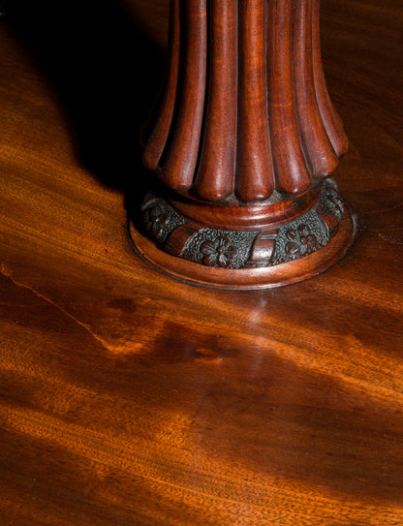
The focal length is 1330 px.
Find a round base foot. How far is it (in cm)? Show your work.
Position in the image: (245, 246)
Endpoints: (135, 248), (352, 238)
Span in pixels = sqrt((352 - 135)**2 + (248 - 238)**2) = 217 px
Real span ~ 16.5 cm
Distance from the camera = focal length * real span / span in pixels = 1330 * 16.5 / 217 = 101.1 cm
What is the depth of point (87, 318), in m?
0.95
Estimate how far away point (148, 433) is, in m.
0.86
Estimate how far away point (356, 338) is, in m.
0.94
